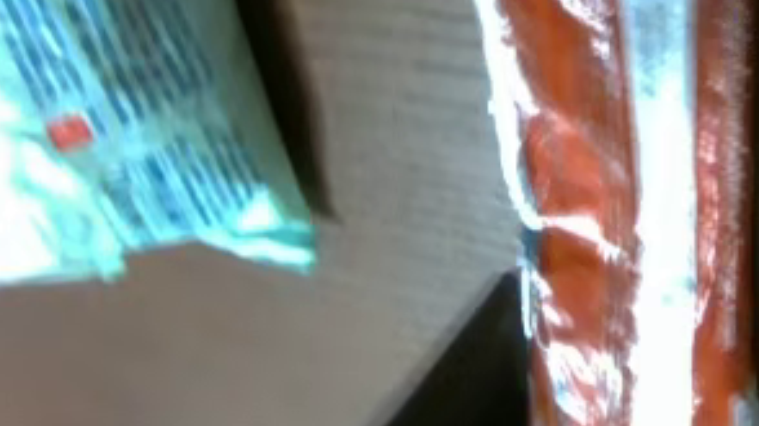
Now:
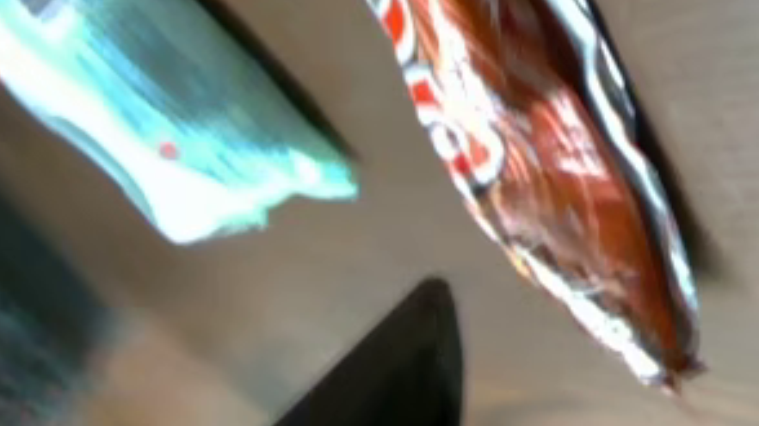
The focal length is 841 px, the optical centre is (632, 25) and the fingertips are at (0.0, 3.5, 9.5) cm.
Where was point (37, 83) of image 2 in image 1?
out of view
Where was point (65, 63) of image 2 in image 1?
out of view
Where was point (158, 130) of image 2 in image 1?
[72, 90]
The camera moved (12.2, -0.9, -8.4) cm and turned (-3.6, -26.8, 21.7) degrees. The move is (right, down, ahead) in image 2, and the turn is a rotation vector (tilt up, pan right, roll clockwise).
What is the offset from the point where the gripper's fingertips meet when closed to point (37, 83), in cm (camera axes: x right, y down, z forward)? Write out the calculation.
Same point in image 1: out of view, so can't triangulate
Depth ~ 23.5 cm
Right of the camera ~ -16.9 cm
Down from the camera ~ 1.7 cm
Offset = (right, down, depth) - fingertips = (-16.9, 1.7, 23.5) - (0.0, 3.5, 9.5) = (-16.9, -1.8, 14.0) cm
Is that point where the fingertips would close? no
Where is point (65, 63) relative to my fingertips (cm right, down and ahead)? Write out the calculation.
Same point in image 1: out of view, so can't triangulate
Depth ~ 23.0 cm
Right of the camera ~ -15.7 cm
Down from the camera ~ 1.1 cm
Offset = (right, down, depth) - fingertips = (-15.7, 1.1, 23.0) - (0.0, 3.5, 9.5) = (-15.7, -2.4, 13.5) cm
Is that point where the fingertips would close? no
